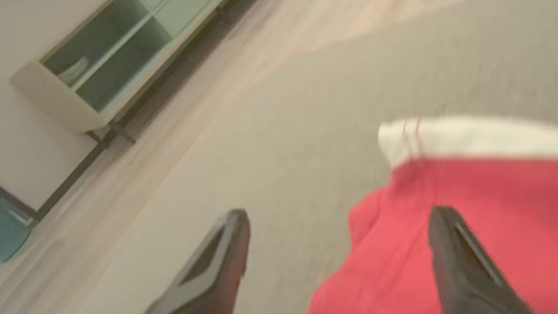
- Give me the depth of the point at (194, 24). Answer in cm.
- 231.5 cm.
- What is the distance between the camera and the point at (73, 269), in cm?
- 154.7 cm.
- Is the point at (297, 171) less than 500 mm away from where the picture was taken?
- Yes.
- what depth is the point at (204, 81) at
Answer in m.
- 2.089 m.
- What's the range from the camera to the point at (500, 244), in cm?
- 12.7 cm.
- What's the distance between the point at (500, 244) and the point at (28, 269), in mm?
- 2065 mm.
